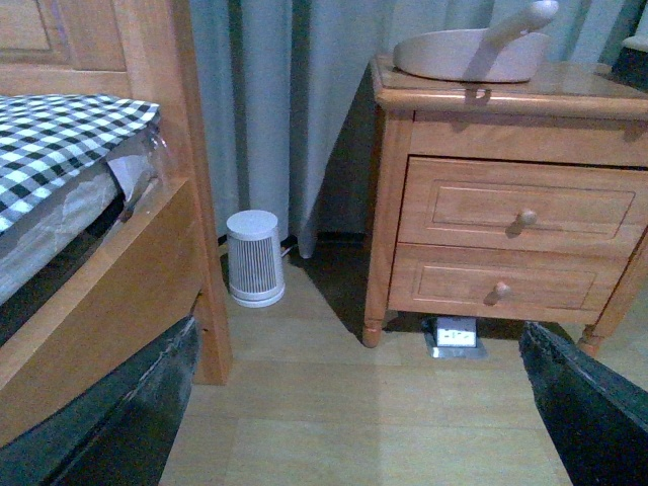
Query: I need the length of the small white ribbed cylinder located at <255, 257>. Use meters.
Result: 0.23m
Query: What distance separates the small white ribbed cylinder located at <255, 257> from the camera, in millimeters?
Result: 889mm
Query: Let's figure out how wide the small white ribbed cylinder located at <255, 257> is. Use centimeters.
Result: 12cm
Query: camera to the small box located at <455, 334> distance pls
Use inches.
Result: 33in
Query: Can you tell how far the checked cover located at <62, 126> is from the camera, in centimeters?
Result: 37cm
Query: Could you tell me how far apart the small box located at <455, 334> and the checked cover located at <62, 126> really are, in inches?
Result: 30in
